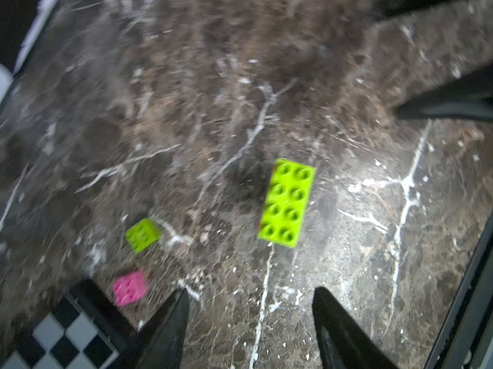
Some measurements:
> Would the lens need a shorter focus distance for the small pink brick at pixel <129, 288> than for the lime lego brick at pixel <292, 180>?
No
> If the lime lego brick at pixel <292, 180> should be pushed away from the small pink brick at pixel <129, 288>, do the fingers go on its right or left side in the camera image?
Left
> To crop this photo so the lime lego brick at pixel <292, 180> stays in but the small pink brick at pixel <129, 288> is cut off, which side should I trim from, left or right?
Left
